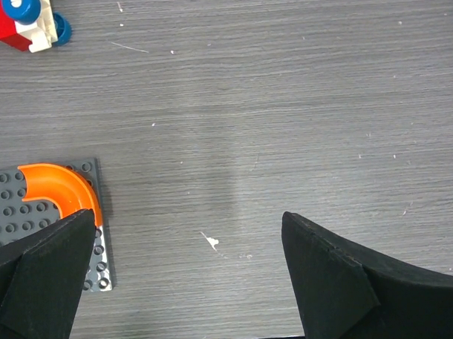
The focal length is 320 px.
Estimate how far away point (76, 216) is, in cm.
13.3
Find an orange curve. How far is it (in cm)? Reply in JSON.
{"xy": [56, 185], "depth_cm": 28.7}
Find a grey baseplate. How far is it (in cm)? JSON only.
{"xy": [6, 219], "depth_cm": 30.1}
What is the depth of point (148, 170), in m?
0.312
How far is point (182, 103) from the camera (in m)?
0.311
